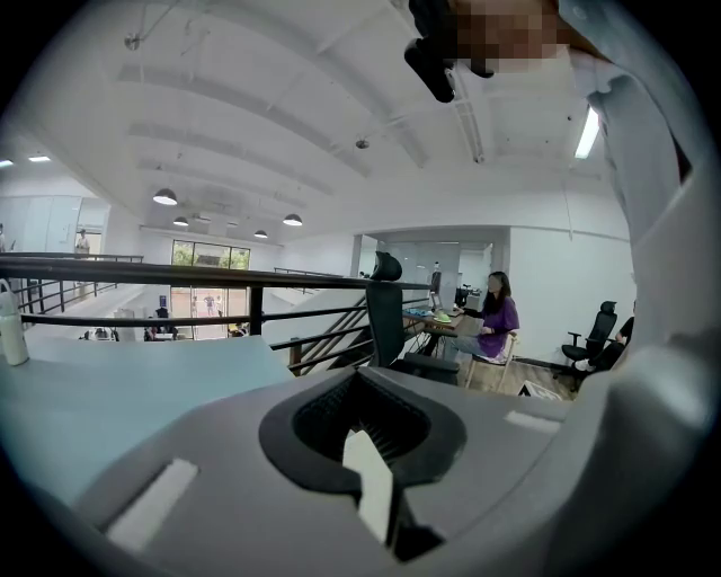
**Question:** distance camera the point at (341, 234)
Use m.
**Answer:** About 5.1 meters

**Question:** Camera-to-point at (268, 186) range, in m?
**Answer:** About 4.4 meters

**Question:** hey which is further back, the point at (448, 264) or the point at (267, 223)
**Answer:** The point at (267, 223)

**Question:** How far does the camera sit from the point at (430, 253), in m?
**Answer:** About 5.0 meters

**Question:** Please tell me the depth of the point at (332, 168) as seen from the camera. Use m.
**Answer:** About 3.8 meters

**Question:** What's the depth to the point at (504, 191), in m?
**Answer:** About 2.3 meters

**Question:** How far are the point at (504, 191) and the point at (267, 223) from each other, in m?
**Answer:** About 7.1 meters

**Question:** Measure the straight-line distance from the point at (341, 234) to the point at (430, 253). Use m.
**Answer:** About 2.8 meters

